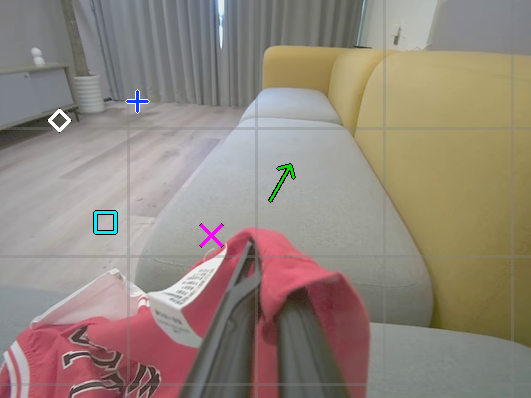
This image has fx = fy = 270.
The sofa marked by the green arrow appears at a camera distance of 81.4 cm.
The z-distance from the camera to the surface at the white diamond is 263.5 cm.
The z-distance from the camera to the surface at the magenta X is 51.9 cm.
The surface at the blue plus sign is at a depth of 354.5 cm.
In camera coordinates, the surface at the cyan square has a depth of 116.8 cm.
